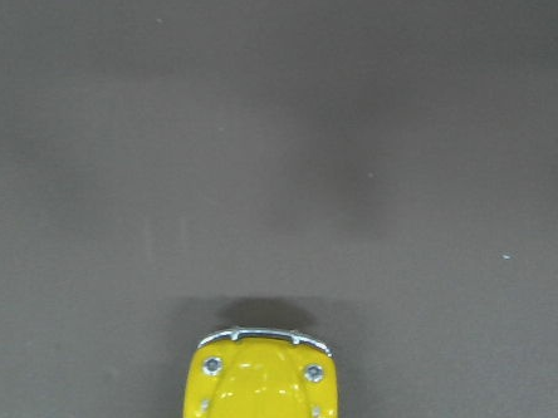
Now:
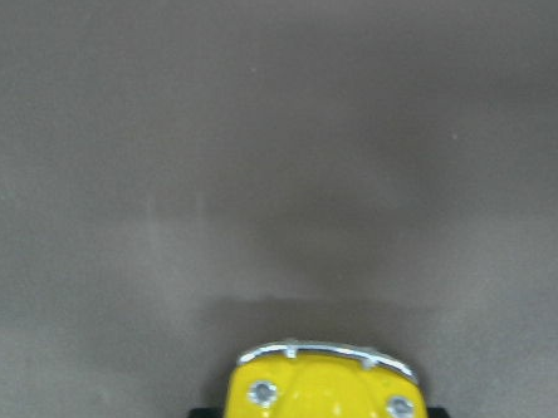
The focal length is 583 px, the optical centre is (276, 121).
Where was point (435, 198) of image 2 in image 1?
[356, 221]
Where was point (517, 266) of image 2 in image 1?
[421, 272]
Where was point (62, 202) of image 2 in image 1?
[82, 227]
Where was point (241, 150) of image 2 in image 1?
[211, 187]
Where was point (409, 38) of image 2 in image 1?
[331, 103]
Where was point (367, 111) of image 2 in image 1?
[303, 156]
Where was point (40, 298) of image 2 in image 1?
[67, 298]
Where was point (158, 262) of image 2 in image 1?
[153, 271]
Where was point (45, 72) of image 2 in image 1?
[70, 133]
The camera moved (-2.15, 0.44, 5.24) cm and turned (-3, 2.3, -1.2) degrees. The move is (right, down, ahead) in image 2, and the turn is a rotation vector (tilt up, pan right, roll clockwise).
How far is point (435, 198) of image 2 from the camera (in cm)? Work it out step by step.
Same point in image 1: (356, 221)
Lens distortion: small
Corrected for the turn = (356, 221) rotated by (3, -2.3, 1.2) degrees = (330, 191)
Parallax in x = 330 − 435 = -105 px
Pixels from centre = 330 − 276 = 54 px
Depth = (focal length × move right − pixels from centre × move ahead) ÷ parallax = (583 × (-2.15) − 54 × 5.24) ÷ (-105) = (-1253.45 − 282.96) ÷ (-105) = -1536.41 ÷ (-105) = 14.6 cm
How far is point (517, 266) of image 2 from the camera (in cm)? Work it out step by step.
Same point in image 1: (421, 272)
Lens distortion: small
Corrected for the turn = (421, 272) rotated by (3, -2.3, 1.2) degrees = (392, 241)
Parallax in x = 392 − 517 = -125 px
Pixels from centre = 392 − 276 = 116 px
Depth = (focal length × move right − pixels from centre × move ahead) ÷ parallax = (583 × (-2.15) − 116 × 5.24) ÷ (-125) = (-1253.45 − 607.84) ÷ (-125) = -1861.29 ÷ (-125) = 14.9 cm
